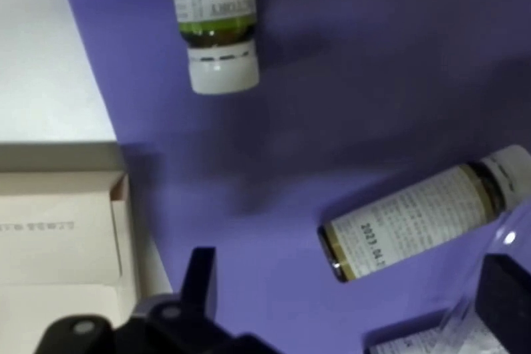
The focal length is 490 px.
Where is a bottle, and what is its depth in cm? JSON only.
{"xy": [461, 198], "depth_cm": 17.2}
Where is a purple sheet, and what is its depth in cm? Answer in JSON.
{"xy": [432, 65], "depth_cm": 17.2}
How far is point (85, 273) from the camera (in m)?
0.17
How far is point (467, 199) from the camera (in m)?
0.17
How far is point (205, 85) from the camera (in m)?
0.15
